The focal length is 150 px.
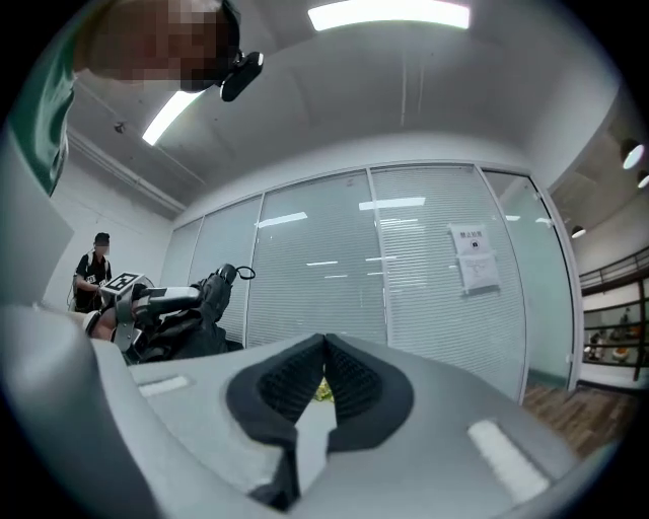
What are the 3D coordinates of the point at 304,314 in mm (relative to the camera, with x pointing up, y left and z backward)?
(-399, 147, -1054)

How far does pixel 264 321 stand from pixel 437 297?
1.27 meters

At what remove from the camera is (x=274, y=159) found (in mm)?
1819

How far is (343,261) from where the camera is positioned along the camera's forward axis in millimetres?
1100

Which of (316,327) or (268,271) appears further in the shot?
(268,271)

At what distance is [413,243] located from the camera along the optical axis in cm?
100.1

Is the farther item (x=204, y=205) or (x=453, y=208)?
(x=204, y=205)

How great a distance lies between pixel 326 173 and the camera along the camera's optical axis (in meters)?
1.41

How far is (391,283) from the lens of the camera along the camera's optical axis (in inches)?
37.88

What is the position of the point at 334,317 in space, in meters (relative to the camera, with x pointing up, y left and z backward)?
(-0.396, -0.059, -0.992)

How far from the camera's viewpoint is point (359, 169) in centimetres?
132.6

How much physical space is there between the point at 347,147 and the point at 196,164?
10.065 ft

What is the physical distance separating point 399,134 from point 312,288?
192.8 centimetres

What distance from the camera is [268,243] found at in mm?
1352

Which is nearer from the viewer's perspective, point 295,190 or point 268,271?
point 268,271

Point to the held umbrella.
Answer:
(194,310)

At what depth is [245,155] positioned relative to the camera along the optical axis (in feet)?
7.08

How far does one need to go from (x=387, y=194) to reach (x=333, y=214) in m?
0.50
